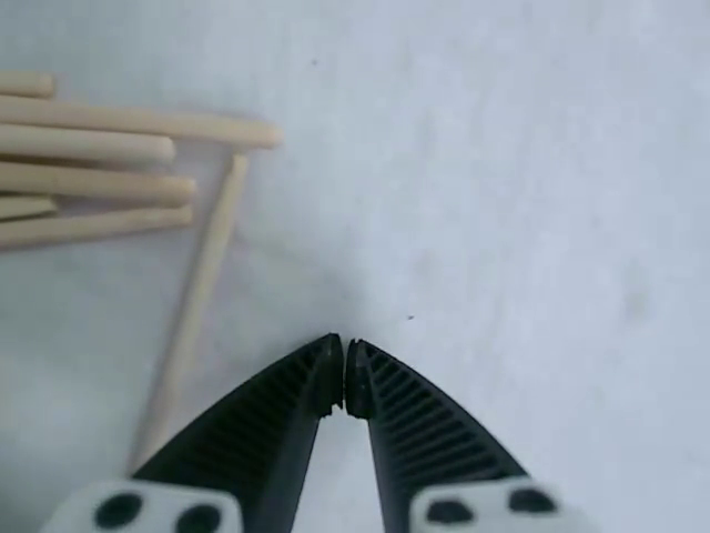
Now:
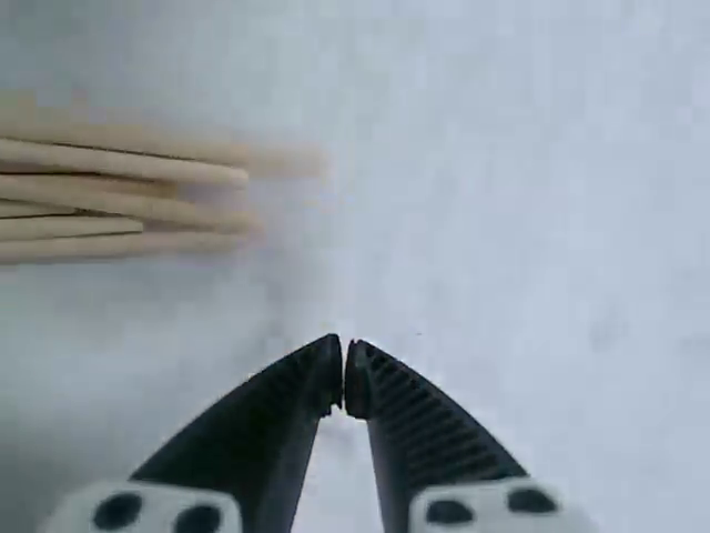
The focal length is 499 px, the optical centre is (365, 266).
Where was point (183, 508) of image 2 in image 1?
on the gripper
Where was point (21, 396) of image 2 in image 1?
out of view
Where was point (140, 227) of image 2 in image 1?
[60, 210]
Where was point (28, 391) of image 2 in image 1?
out of view
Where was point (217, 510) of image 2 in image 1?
on the gripper
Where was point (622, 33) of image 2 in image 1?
out of view
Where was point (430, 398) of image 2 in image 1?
on the gripper
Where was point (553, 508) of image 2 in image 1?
on the gripper
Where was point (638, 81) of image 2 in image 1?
out of view
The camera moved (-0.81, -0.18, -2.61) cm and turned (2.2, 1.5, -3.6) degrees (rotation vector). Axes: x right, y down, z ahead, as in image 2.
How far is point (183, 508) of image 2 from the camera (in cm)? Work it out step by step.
Same point in image 1: it moves with the camera, so can't triangulate
Depth ≈ 7.3 cm
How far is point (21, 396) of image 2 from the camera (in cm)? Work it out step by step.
Same point in image 1: out of view, so can't triangulate
Depth ≈ 13.8 cm
